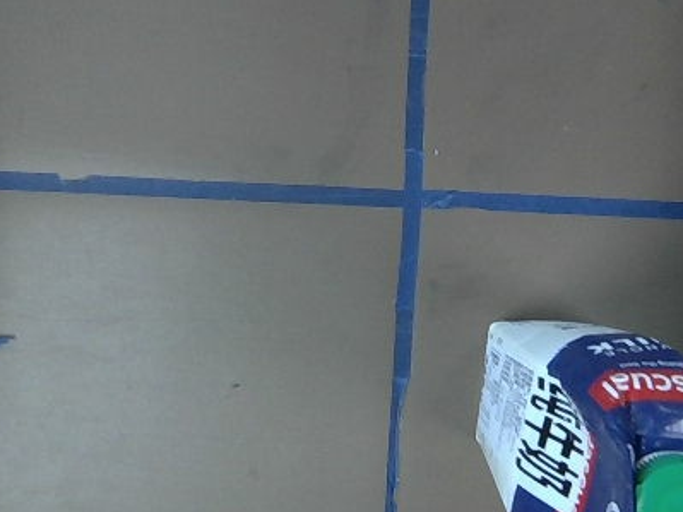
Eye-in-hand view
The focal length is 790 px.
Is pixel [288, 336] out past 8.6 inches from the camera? Yes
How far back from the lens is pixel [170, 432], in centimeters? 45.9 centimeters
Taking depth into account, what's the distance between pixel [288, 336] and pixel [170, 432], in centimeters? 8.7 centimeters
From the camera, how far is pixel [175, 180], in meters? 0.442 meters
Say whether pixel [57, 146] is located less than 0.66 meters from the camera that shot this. Yes
